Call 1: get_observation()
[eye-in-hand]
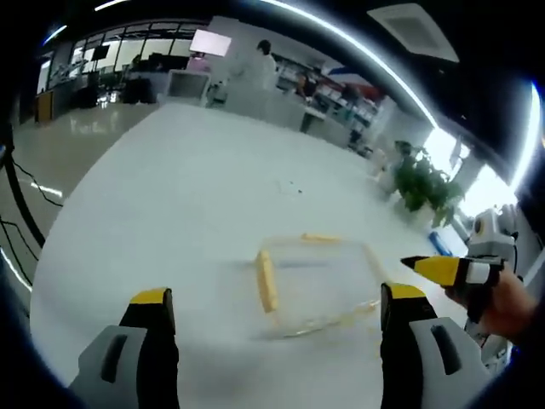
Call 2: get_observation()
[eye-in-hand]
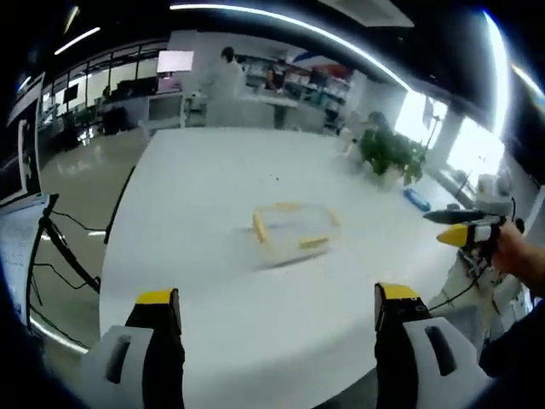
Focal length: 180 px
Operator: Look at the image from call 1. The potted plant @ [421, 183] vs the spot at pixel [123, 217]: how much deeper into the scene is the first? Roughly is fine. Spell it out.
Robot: thirty-three centimetres
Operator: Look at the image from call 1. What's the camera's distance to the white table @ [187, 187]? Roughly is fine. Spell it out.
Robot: thirty-one centimetres
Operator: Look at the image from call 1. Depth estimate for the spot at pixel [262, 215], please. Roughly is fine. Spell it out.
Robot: thirty-three centimetres
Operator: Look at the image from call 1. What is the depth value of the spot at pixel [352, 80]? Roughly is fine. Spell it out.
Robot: three hundred eighty-eight centimetres
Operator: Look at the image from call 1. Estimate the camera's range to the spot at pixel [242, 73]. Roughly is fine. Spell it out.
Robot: one hundred sixty-eight centimetres
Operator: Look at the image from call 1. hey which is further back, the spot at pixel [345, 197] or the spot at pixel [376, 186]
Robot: the spot at pixel [376, 186]
